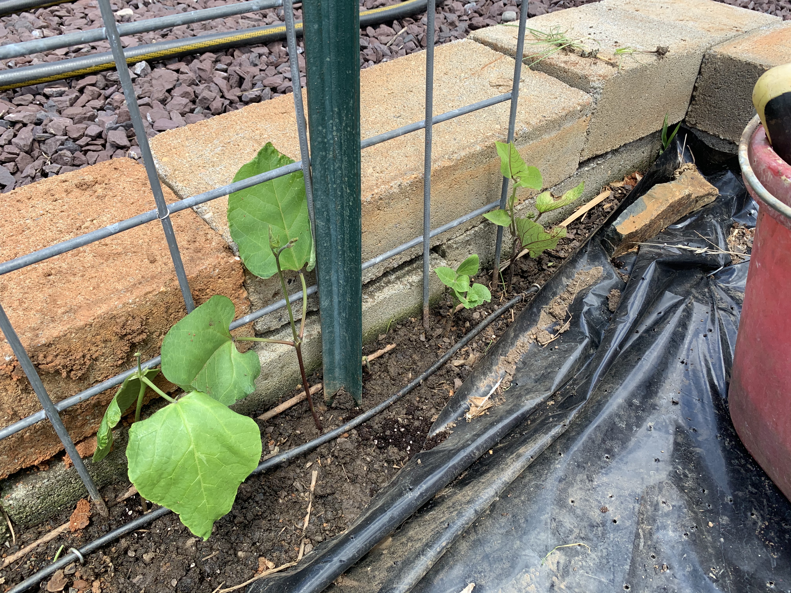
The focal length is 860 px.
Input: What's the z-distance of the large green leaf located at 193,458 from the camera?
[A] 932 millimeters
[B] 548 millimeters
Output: B
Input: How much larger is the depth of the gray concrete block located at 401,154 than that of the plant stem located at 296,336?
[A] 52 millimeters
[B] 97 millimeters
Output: B
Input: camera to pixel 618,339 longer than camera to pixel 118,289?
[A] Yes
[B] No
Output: A
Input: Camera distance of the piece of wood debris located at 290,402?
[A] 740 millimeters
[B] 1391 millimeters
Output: A
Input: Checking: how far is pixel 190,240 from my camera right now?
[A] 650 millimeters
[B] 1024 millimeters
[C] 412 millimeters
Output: A
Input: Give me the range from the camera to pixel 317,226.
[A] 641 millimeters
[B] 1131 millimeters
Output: A
